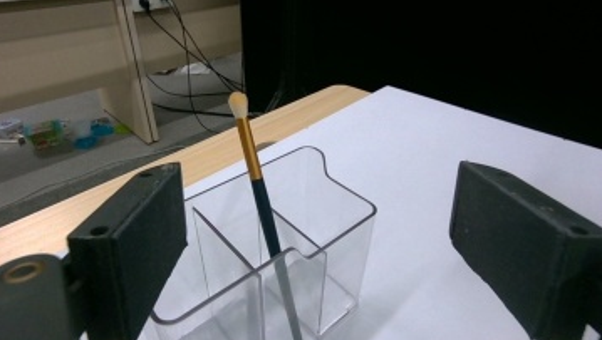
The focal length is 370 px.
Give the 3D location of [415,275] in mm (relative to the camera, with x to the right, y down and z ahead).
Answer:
(86, 80, 279)

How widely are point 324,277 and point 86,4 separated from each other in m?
1.449

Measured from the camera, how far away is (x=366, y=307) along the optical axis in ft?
0.838

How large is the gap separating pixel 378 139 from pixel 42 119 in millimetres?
1991

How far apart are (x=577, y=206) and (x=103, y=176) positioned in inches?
62.74

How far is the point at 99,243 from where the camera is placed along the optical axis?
2.48 inches

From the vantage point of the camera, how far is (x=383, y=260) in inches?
11.43

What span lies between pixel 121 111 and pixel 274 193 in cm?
178.0

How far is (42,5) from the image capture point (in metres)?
1.162

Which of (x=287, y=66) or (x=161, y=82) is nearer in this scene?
(x=287, y=66)

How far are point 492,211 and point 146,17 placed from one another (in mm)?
1588

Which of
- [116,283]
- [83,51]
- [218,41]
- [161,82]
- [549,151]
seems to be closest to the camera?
[116,283]

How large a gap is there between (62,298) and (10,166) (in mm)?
1943

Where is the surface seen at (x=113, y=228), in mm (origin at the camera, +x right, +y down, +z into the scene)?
(-34, 11, 65)

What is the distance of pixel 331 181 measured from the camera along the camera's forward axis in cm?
22.9

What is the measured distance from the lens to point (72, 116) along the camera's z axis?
1.854 meters

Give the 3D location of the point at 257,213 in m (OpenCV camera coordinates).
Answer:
(-0.027, 0.027, 0.228)

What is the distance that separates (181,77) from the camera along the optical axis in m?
2.326

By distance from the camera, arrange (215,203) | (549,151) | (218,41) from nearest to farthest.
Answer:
(215,203), (549,151), (218,41)

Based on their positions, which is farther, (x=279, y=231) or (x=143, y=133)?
(x=143, y=133)

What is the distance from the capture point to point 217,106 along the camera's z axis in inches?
78.79

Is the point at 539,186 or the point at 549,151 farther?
the point at 549,151

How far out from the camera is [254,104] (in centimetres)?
152.4
